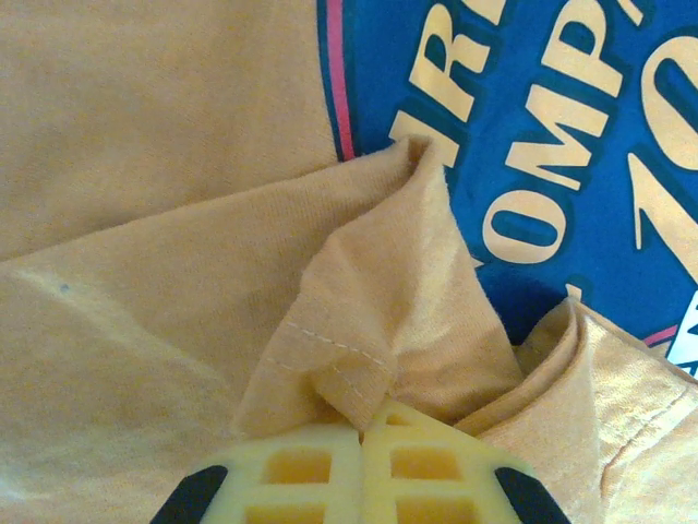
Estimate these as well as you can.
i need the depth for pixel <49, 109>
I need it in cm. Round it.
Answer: 7 centimetres
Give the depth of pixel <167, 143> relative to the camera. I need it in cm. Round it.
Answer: 8 centimetres
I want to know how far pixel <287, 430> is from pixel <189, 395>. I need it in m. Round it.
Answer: 0.03 metres
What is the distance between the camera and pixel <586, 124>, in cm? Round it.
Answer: 10 centimetres
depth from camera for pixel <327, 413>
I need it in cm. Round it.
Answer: 8 centimetres
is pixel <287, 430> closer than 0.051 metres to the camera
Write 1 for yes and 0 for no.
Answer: 0
